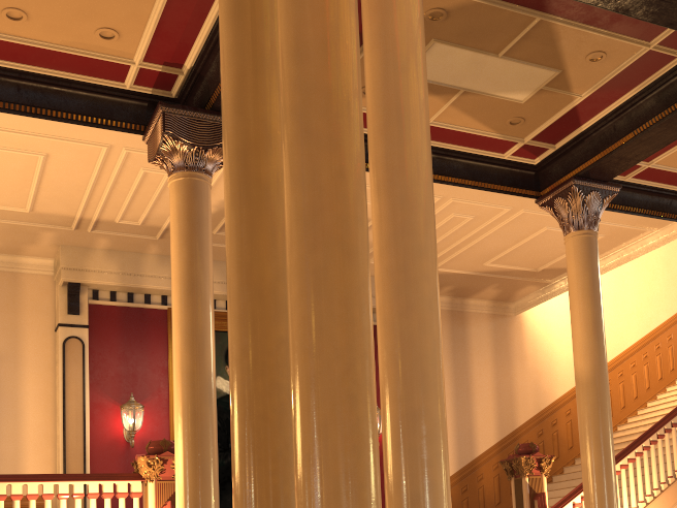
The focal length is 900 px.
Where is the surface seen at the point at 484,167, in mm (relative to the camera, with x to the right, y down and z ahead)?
(1538, -895, 9928)

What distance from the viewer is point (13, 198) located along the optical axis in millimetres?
10705

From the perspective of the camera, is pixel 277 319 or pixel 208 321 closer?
pixel 277 319

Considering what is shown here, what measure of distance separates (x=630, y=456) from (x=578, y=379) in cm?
214

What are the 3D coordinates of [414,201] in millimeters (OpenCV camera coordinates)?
(399, -269, 4961)

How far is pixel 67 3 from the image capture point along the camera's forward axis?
729 centimetres

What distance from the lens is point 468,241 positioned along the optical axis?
12.6 meters

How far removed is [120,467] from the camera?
38.5 ft

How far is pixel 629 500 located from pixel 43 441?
7837 mm

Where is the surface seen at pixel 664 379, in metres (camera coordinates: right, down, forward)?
(6.11, 2.27, 16.42)

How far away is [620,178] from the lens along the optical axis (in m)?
10.5

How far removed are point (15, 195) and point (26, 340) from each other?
2322 mm

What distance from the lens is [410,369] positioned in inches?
183

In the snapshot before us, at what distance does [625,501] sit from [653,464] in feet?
2.26

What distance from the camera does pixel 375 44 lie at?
209 inches

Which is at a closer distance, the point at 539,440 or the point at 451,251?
the point at 451,251

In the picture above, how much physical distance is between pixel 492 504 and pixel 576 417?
239 centimetres

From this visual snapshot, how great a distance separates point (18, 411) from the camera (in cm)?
1173

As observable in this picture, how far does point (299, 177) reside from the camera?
151 inches

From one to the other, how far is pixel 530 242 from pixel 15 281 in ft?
22.7

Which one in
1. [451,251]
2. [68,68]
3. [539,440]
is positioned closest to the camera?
[68,68]

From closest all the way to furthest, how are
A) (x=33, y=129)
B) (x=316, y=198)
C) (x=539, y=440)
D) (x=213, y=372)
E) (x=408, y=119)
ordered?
1. (x=316, y=198)
2. (x=408, y=119)
3. (x=213, y=372)
4. (x=33, y=129)
5. (x=539, y=440)

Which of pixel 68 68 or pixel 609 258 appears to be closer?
pixel 68 68
